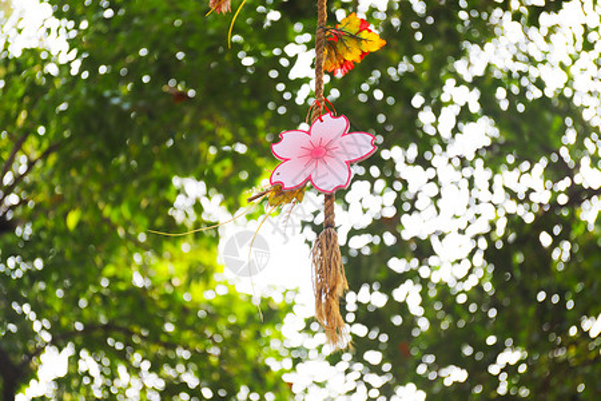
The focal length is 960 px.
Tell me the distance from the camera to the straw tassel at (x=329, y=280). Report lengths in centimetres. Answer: ~78.3cm
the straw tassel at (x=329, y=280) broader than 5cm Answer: no
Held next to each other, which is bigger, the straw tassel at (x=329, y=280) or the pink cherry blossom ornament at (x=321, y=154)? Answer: the straw tassel
